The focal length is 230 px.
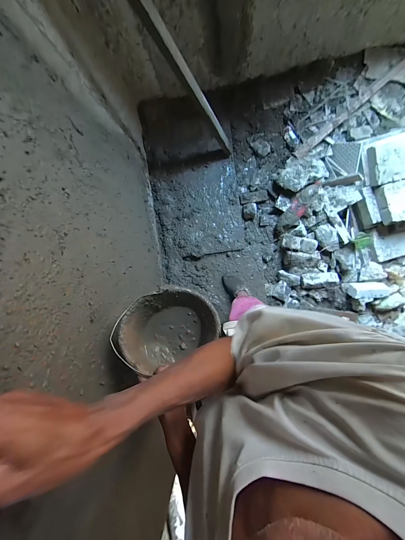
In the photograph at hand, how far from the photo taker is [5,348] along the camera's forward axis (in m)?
0.37

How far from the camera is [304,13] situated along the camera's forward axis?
1020mm

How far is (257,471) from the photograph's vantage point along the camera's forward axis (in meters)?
0.18

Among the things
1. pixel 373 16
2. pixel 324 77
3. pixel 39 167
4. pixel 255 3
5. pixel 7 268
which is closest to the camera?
pixel 7 268

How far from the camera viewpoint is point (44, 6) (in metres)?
0.64

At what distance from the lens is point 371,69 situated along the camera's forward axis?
132.4 cm

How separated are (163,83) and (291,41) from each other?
27.26 inches

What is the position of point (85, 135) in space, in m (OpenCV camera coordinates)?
(-0.355, -0.409, 0.697)

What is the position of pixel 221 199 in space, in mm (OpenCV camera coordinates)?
(116, -443, 1433)

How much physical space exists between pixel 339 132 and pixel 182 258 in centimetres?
121.4

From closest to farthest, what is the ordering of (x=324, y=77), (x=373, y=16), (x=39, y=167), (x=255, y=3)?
1. (x=39, y=167)
2. (x=255, y=3)
3. (x=373, y=16)
4. (x=324, y=77)

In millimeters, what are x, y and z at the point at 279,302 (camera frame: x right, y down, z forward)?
(488, 204, 1453)

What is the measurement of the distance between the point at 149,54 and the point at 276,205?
98.8 cm

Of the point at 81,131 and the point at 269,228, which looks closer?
the point at 81,131

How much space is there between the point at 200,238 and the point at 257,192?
449 mm

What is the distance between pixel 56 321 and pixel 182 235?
102.4 centimetres

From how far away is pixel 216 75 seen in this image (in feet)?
4.13

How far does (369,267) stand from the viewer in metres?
1.39

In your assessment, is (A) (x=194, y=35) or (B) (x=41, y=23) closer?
(B) (x=41, y=23)

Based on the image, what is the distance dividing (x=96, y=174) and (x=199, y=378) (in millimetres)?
696

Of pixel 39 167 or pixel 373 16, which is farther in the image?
pixel 373 16

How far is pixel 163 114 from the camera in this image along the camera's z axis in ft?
4.48

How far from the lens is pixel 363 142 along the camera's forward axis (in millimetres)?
1260
